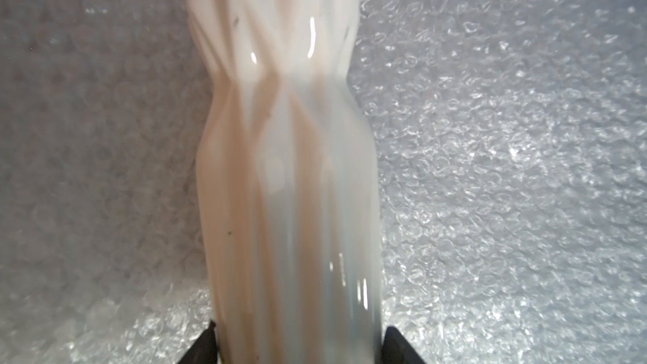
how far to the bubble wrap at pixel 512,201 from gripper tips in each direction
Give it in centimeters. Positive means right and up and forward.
10.7, 1.9, 6.0
